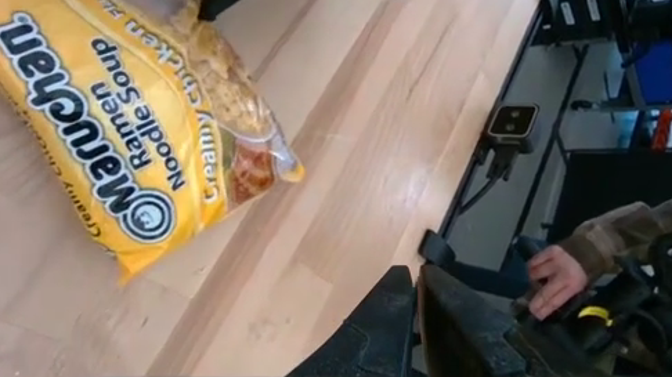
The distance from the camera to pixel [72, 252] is 21.9cm.
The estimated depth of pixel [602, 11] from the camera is 73.5cm.
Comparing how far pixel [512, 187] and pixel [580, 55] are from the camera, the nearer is pixel [512, 187].
